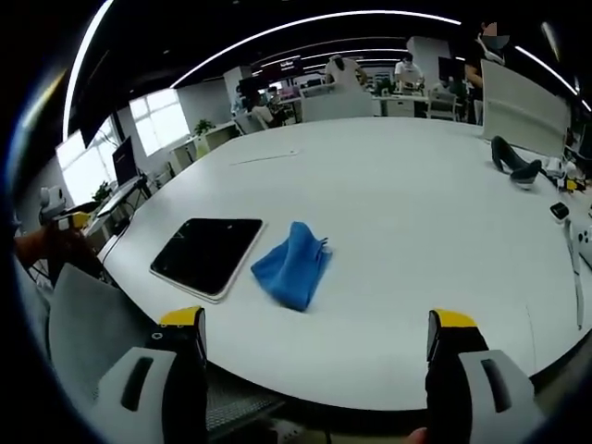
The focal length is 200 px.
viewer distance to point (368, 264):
8.9 inches
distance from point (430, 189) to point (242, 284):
14.4 inches
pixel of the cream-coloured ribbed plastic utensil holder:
not in frame
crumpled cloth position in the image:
(294, 265)
